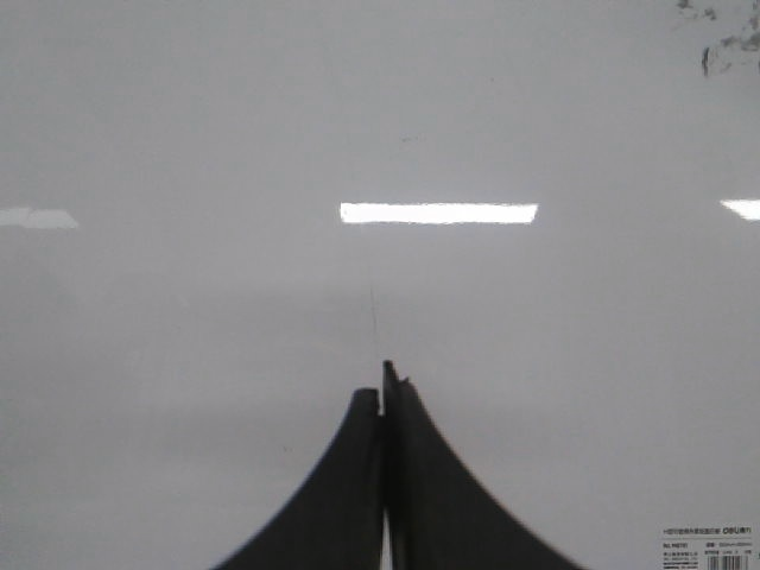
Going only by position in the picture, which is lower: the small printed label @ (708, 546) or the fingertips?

the small printed label @ (708, 546)

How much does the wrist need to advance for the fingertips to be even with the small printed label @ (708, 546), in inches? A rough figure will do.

5 in

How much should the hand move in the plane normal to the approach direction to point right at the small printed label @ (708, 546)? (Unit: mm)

right 158 mm, then down 155 mm

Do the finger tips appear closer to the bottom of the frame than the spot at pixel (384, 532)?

no

